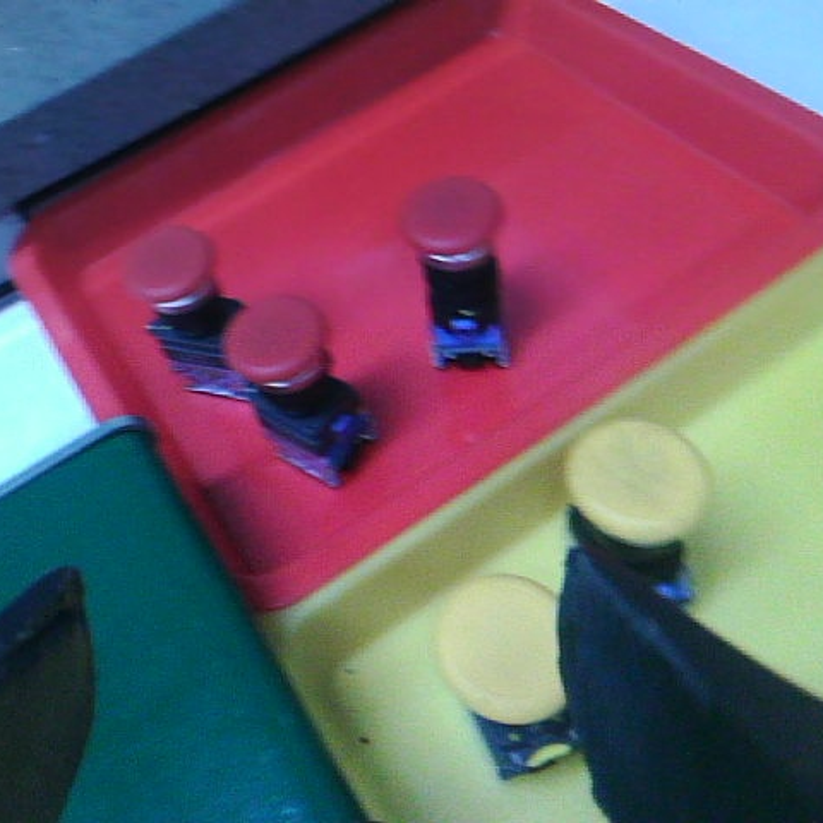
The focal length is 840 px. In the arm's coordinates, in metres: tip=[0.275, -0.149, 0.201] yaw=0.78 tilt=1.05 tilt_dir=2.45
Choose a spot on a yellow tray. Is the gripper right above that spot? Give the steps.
Yellow tray: at (767, 390)
Where the gripper would land: below the image
Error right in the image ~ 0.140 m
Error up in the image ~ 0.157 m
Image right, in the arm's axes = (cos(yaw), sin(yaw)) = (cos(0.78), sin(0.78)) = (0.711, 0.703)
Image up, in the arm's axes = (-sin(yaw), cos(yaw)) = (-0.703, 0.711)
Move = error right * image right + error up * image up = 0.140 * (0.711, 0.703) + 0.157 * (-0.703, 0.711) = (-0.011, 0.210) m
Target = tip + move = (0.275, -0.149) + (-0.011, 0.210) = (0.264, 0.061) m
Distance to move = sqrt((-0.011)**2 + 0.210**2) = 0.210 m
Lined up (within 0.02 m)? 0.210 >= 0.02, so no
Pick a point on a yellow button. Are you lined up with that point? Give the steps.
Yellow button: at (496, 633)
Where the gripper would land: below the image
Error right in the image ~ 0.023 m
Error up in the image ~ 0.040 m
Image right, in the arm's axes = (cos(yaw), sin(yaw)) = (cos(0.78), sin(0.78)) = (0.711, 0.703)
Image up, in the arm's axes = (-sin(yaw), cos(yaw)) = (-0.703, 0.711)
Move = error right * image right + error up * image up = 0.023 * (0.711, 0.703) + 0.040 * (-0.703, 0.711) = (-0.012, 0.045) m
Target = tip + move = (0.275, -0.149) + (-0.012, 0.045) = (0.263, -0.104) m
Distance to move = sqrt((-0.012)**2 + 0.045**2) = 0.047 m
Lined up (within 0.02 m)? 0.047 >= 0.02, so no
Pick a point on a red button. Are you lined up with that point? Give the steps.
Red button: at (453, 215)
Where the gripper would land: below the image
Error right in the image ~ 0.031 m
Error up in the image ~ 0.193 m
Image right, in the arm's axes = (cos(yaw), sin(yaw)) = (cos(0.78), sin(0.78)) = (0.711, 0.703)
Image up, in the arm's axes = (-sin(yaw), cos(yaw)) = (-0.703, 0.711)
Move = error right * image right + error up * image up = 0.031 * (0.711, 0.703) + 0.193 * (-0.703, 0.711) = (-0.114, 0.159) m
Target = tip + move = (0.275, -0.149) + (-0.114, 0.159) = (0.161, 0.010) m
Distance to move = sqrt((-0.114)**2 + 0.159**2) = 0.196 m
Lined up (within 0.02 m)? 0.196 >= 0.02, so no
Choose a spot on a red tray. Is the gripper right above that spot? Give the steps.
Red tray: at (659, 180)
Where the gripper would land: below the image
Error right in the image ~ 0.130 m
Error up in the image ~ 0.276 m
Image right, in the arm's axes = (cos(yaw), sin(yaw)) = (cos(0.78), sin(0.78)) = (0.711, 0.703)
Image up, in the arm's axes = (-sin(yaw), cos(yaw)) = (-0.703, 0.711)
Move = error right * image right + error up * image up = 0.130 * (0.711, 0.703) + 0.276 * (-0.703, 0.711) = (-0.102, 0.288) m
Target = tip + move = (0.275, -0.149) + (-0.102, 0.288) = (0.173, 0.139) m
Distance to move = sqrt((-0.102)**2 + 0.288**2) = 0.306 m
Lined up (within 0.02 m)? 0.306 >= 0.02, so no
